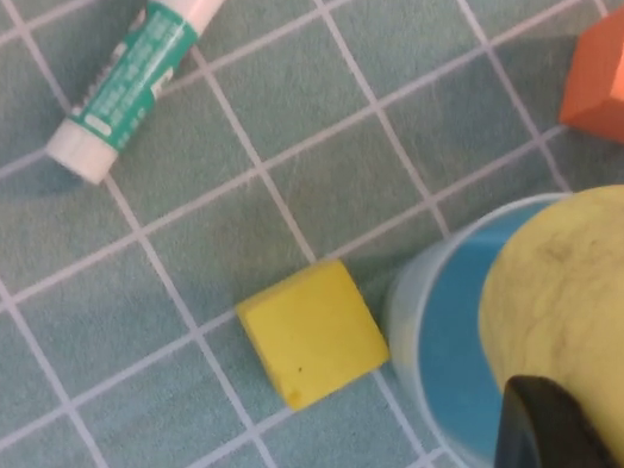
Determine whether the glue stick at (x=138, y=69) is positioned at a distance of less than 10 cm from the camera. Reply YES or NO.
Answer:
NO
Would you say the spot at (x=391, y=164) lies more than 38 cm from where the camera is? Reply YES or NO.
Answer:
NO
What's the distance to the spot at (x=273, y=82) from the camera position? Tell me briefly.
Answer:
Somewhere near 27.2 cm.
which one closer to camera, the spot at (x=420, y=26) or the spot at (x=332, y=356)? Answer in a sentence.
Answer:
That's the spot at (x=332, y=356).
How much distance separates the camera from the spot at (x=66, y=189)? Answer in a sentence.
Answer:
I'd estimate 25.4 cm.
